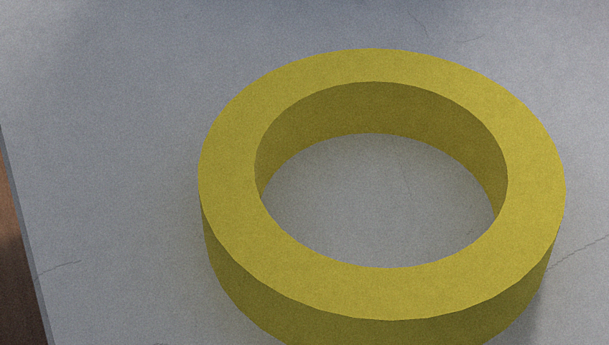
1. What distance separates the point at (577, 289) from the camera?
~276 mm
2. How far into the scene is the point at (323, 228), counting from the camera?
~292 mm
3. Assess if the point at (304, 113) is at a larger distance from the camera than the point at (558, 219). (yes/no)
Yes
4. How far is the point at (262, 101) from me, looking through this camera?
~296 mm
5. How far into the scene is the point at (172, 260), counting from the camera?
~283 mm
